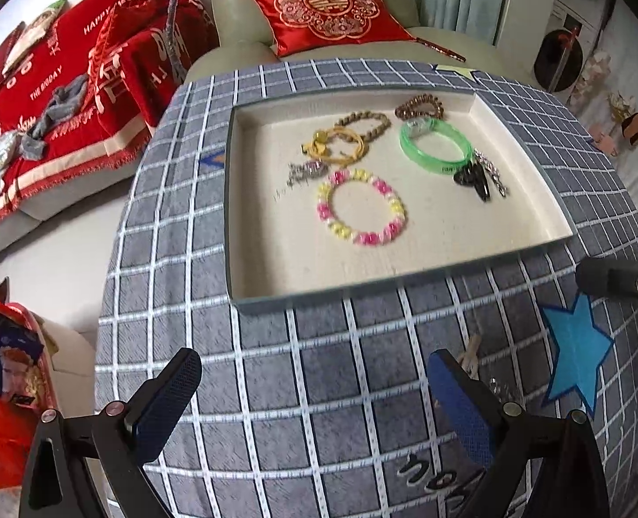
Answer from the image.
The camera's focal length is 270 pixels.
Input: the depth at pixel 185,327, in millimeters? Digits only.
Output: 184
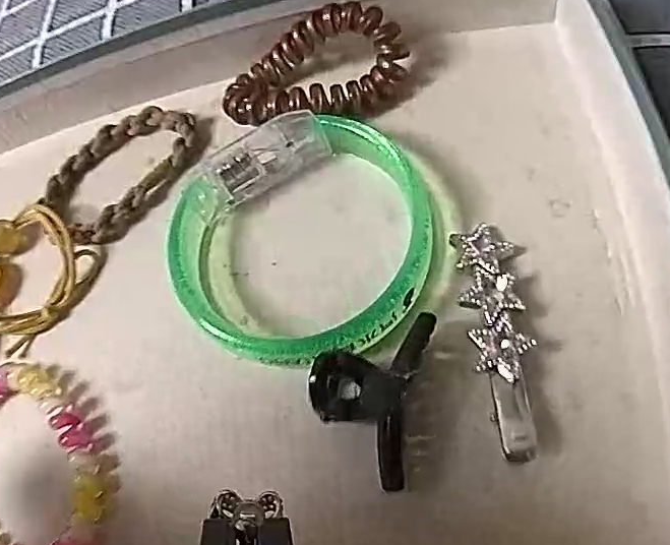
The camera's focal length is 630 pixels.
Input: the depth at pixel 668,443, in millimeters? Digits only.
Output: 141
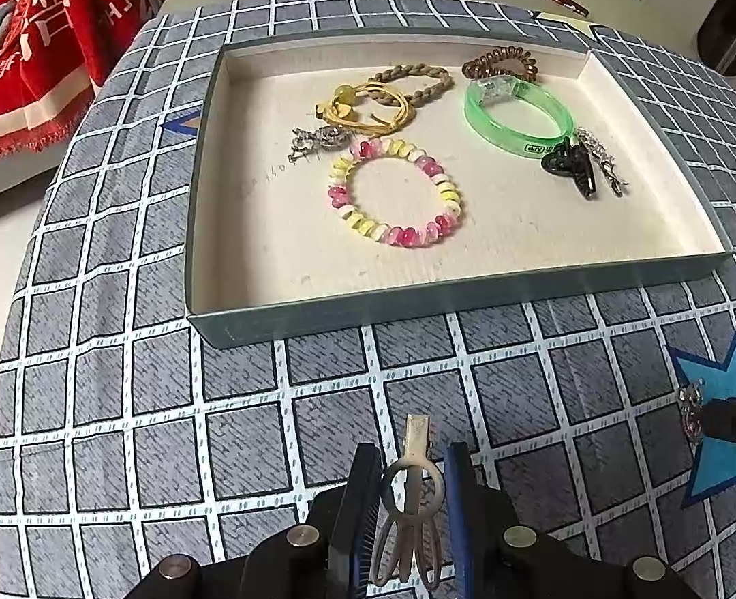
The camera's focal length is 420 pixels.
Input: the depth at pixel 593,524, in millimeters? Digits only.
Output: 148
